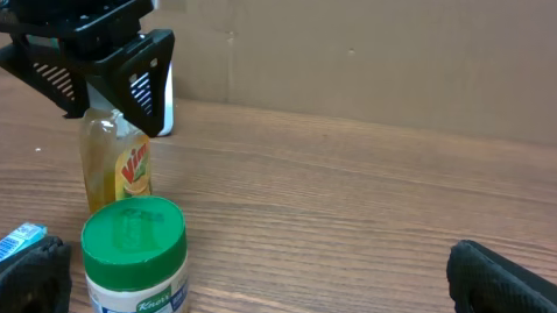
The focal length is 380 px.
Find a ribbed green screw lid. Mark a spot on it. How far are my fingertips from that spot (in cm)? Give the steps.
Where the fingertips would meet: at (267, 258), depth ≈ 9.5 cm
Ribbed green screw lid: at (135, 229), depth ≈ 24.7 cm
Ahead = object depth - fingertip depth = 24.7 - 9.5 = 15.2 cm
Right of the fingertips ≈ -8.6 cm
Down from the fingertips ≈ 3.8 cm
Straight-line distance = sqrt(ahead^2 + right^2 + down^2) = sqrt(15.2^2 + (-8.6)^2 + 3.8^2) = 17.9 cm
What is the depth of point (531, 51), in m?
0.539
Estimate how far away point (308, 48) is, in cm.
59.7
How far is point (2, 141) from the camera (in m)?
0.499
